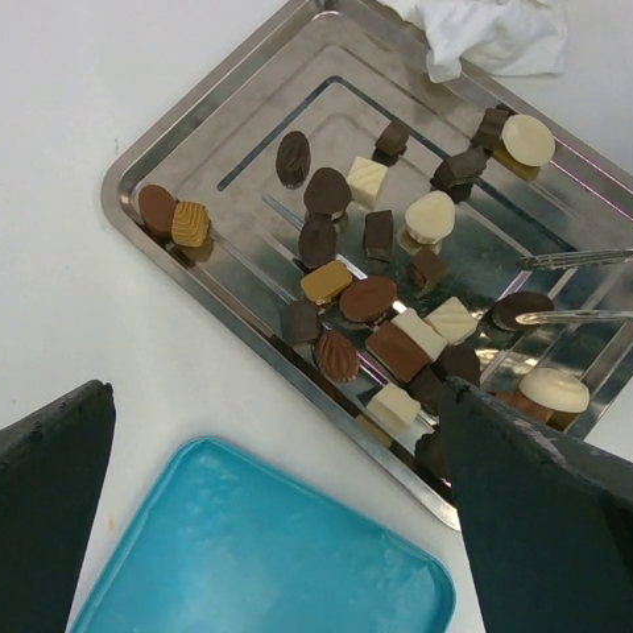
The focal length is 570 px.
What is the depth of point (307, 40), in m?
0.431
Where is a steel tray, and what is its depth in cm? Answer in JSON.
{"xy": [325, 75], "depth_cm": 42.2}
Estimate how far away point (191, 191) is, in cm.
40.3
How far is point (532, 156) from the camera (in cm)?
38.5
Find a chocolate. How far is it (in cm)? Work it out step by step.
Location: (368, 297)
Edge pixels: (339, 299), (396, 299)
Span in the image = 396 − 339 = 57 px
Real span ≈ 3.6 cm
Depth = focal length × real span ÷ span in the image = 570 × 3.6 ÷ 57 = 36.0 cm
